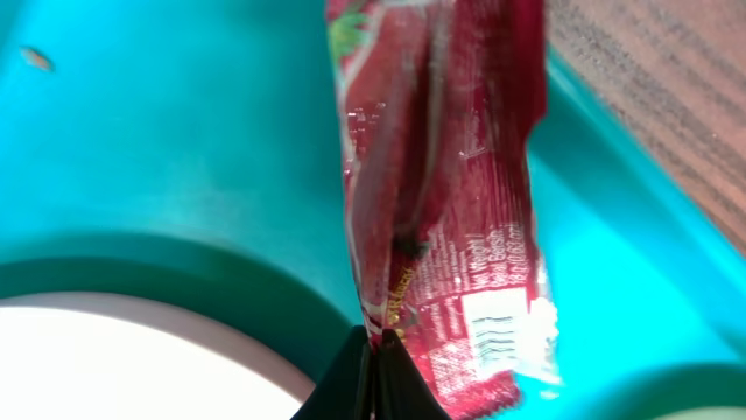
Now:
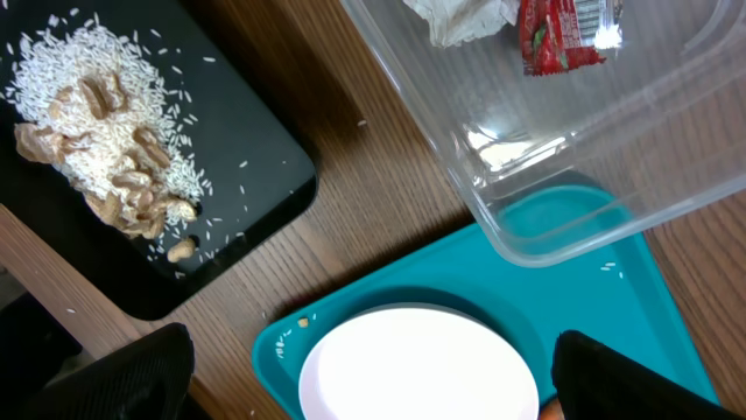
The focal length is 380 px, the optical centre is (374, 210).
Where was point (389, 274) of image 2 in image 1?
out of view
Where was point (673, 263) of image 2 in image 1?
out of view
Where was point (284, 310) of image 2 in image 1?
out of view
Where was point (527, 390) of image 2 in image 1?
out of view
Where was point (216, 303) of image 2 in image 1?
out of view
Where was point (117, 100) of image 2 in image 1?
out of view
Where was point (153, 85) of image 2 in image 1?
out of view
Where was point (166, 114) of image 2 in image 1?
out of view
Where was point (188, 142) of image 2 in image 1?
out of view
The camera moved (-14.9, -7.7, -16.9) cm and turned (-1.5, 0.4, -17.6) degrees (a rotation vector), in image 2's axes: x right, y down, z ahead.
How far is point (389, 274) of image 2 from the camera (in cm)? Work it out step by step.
Match in image 1: out of view, so can't triangulate
Depth by eye ≈ 27.9 cm
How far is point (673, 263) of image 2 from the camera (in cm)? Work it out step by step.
Match in image 1: out of view, so can't triangulate
Depth by eye ≈ 25.9 cm
